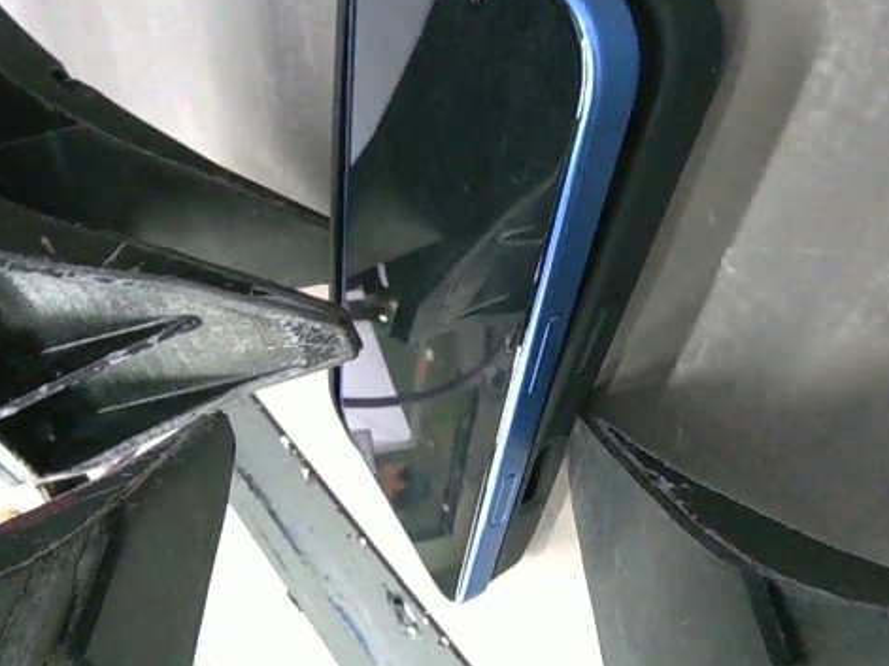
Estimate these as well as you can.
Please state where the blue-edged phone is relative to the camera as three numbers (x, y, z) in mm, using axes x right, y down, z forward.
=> (10, -36, 109)
